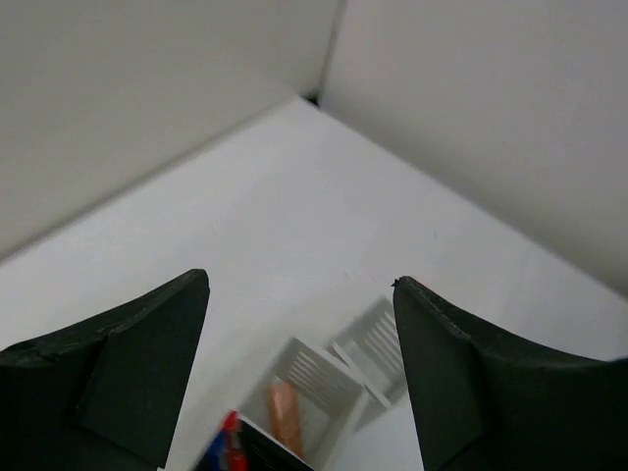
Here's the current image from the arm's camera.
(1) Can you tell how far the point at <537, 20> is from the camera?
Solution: 0.512 m
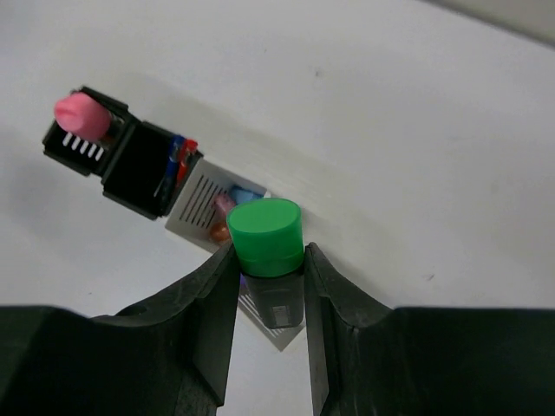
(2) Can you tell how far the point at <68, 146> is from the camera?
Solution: 0.382 m
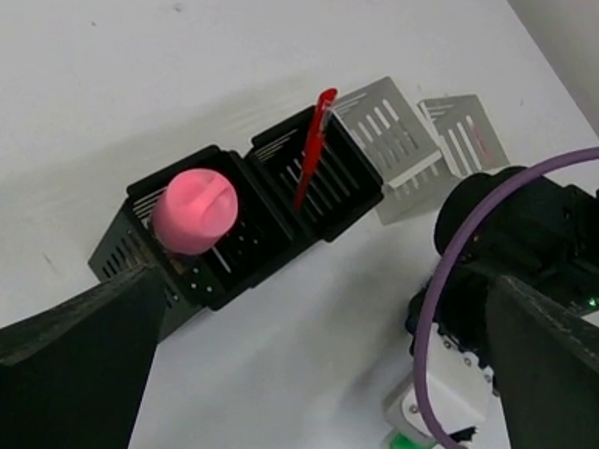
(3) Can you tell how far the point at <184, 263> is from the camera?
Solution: 0.367 m
